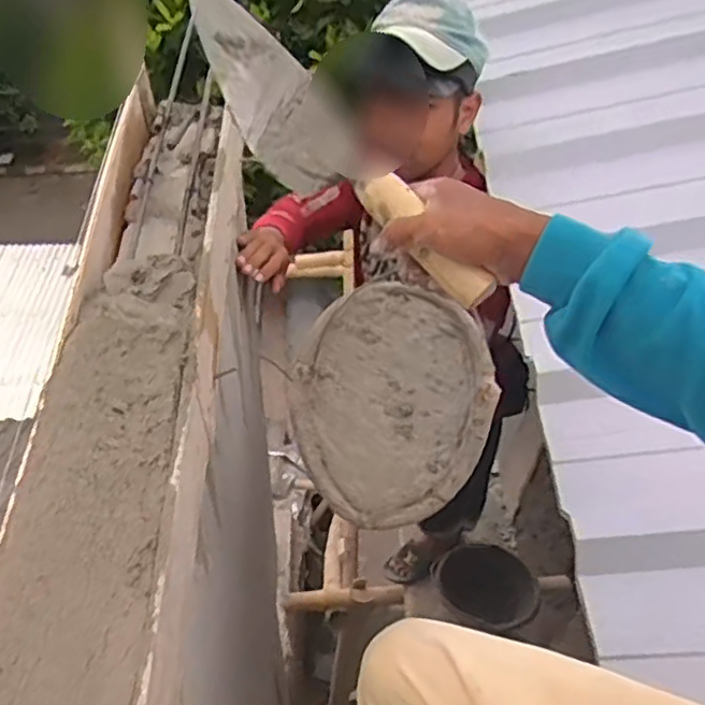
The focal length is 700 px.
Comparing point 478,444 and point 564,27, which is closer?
point 478,444

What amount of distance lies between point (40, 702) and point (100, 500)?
15.3 centimetres

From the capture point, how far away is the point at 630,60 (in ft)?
4.101

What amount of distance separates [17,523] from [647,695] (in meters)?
0.513

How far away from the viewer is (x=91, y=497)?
532mm

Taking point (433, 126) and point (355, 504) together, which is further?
point (433, 126)

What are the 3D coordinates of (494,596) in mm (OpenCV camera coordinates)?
(384, 668, 1909)

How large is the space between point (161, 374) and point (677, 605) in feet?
1.730

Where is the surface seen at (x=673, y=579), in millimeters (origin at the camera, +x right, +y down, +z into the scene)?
(305, 219, 690)

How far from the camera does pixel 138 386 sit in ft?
2.002

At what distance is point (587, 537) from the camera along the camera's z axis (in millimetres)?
711

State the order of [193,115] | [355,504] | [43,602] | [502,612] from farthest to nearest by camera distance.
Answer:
[502,612], [193,115], [355,504], [43,602]

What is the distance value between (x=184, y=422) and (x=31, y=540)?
15.4 centimetres

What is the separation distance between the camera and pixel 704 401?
47.6cm

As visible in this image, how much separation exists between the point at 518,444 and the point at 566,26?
120.6 cm

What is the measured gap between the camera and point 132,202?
2.721 feet

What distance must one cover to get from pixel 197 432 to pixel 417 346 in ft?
0.873

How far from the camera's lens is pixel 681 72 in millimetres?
1223

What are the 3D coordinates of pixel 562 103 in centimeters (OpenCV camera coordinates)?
(33.0, -39.3, 121.0)

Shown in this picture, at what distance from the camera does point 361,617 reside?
85.73 inches

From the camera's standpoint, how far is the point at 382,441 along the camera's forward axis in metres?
0.710

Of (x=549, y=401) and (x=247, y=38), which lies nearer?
(x=247, y=38)

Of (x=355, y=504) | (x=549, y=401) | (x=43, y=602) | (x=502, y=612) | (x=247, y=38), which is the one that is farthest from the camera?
(x=502, y=612)
